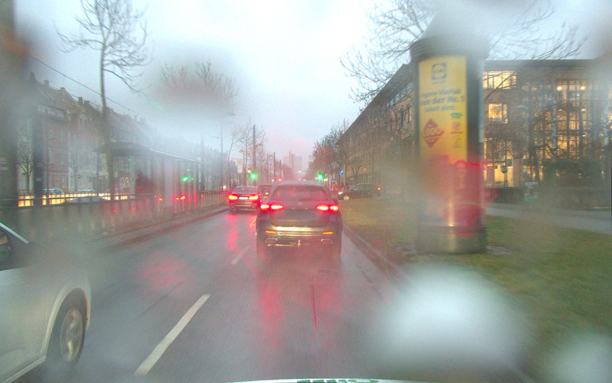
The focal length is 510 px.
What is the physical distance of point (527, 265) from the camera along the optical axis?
8.51 metres

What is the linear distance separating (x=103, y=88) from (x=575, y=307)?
14262mm

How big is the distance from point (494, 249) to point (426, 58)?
4.18 metres

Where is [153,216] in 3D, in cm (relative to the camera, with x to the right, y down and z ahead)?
(-544, 91, 1774)

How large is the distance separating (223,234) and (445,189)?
15.3 feet

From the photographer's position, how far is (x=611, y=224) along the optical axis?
14.9 m

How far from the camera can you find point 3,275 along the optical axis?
329 cm

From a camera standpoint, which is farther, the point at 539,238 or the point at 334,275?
the point at 539,238

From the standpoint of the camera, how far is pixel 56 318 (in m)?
3.70

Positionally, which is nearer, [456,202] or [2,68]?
[2,68]

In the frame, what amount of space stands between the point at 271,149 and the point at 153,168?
931cm

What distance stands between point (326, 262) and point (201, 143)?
21.6 metres

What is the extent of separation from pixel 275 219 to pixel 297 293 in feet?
4.79

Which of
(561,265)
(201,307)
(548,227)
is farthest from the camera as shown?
(548,227)

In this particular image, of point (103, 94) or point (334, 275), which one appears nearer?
point (334, 275)

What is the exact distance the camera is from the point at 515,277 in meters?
7.13

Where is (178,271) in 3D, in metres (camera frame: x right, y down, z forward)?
(-2.37, 1.41, 9.16)

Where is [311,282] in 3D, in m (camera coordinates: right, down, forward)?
(0.01, 1.78, 10.21)

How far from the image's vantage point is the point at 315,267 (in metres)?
10.2

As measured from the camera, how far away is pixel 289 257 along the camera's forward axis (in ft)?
33.7

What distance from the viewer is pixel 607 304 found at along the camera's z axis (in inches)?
225

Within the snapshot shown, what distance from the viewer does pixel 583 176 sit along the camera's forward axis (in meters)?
36.3

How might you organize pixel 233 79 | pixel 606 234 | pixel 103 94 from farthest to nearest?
pixel 233 79, pixel 103 94, pixel 606 234
